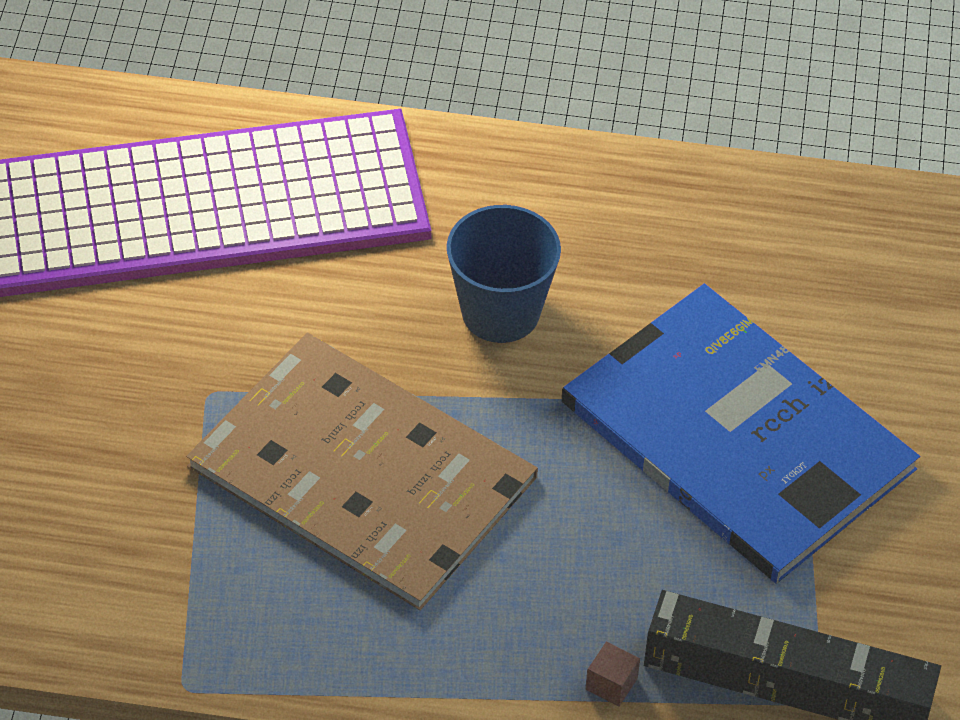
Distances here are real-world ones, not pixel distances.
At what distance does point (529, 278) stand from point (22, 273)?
15.03 inches

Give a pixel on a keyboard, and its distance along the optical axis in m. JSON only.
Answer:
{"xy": [208, 201], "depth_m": 2.263}

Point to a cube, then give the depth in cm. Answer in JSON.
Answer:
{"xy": [612, 673], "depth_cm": 199.7}

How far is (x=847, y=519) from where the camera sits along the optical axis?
2107 mm

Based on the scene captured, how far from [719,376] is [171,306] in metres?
0.41

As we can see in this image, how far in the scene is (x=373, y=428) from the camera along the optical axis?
7.012 ft

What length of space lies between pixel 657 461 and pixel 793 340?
0.550 ft

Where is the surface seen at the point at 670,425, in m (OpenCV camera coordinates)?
(0.138, 0.048, 2.141)

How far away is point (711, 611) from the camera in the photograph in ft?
6.59

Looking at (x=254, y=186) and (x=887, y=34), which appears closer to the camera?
(x=254, y=186)

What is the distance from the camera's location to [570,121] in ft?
10.48

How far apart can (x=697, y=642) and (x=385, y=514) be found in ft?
0.82

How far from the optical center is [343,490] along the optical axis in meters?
2.10

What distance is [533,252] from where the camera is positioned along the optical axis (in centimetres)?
220.6

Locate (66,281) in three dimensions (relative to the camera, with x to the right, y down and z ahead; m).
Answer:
(-0.312, -0.059, 2.220)

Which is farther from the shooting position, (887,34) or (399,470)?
(887,34)

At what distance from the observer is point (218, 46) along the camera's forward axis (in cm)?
325.0

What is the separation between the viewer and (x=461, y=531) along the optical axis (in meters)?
2.08
